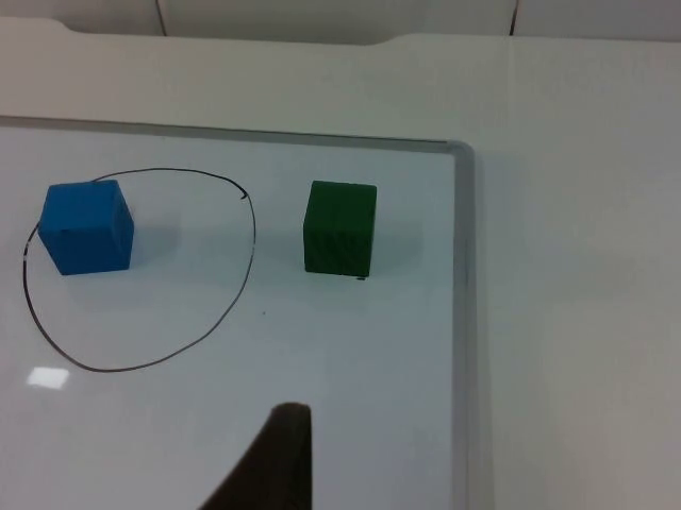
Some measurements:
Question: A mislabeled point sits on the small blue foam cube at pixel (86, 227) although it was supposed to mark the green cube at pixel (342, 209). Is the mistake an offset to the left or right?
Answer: left

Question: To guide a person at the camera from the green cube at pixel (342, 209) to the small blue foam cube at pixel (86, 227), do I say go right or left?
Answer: left

